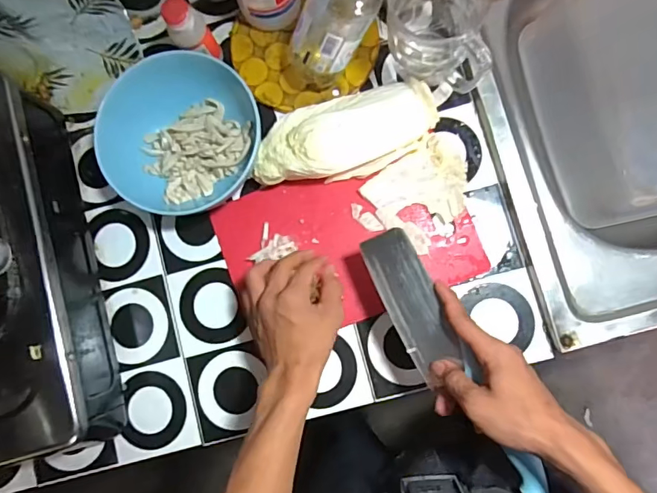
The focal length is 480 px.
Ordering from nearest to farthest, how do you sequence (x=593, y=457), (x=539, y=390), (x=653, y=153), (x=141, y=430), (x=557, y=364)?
1. (x=593, y=457)
2. (x=539, y=390)
3. (x=653, y=153)
4. (x=141, y=430)
5. (x=557, y=364)

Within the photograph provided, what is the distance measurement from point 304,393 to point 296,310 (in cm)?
7.3

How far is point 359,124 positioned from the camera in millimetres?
502

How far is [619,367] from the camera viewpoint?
4.053 feet

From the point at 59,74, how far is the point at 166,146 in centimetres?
18.4

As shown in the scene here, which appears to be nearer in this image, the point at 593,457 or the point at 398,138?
the point at 593,457

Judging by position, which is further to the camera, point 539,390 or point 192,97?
point 192,97

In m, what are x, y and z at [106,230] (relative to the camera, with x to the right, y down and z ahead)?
(-0.264, -0.019, 0.571)

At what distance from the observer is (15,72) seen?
0.579 metres

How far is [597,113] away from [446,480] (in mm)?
401

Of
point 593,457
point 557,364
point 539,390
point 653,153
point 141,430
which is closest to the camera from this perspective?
point 593,457

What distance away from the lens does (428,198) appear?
0.534 metres

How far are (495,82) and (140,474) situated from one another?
1.575m

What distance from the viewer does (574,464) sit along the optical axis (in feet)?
1.130

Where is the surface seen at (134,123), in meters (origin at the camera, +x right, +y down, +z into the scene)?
(-0.215, -0.136, 0.533)

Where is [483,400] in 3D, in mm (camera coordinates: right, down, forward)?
(123, 122, 380)

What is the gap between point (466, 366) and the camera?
0.424 m

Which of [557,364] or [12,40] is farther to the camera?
[557,364]

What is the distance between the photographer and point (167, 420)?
1.790ft

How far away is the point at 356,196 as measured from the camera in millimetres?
540

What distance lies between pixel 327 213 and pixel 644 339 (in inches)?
43.26

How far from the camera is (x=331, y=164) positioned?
50.9 centimetres

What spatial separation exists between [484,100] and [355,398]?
0.359 m
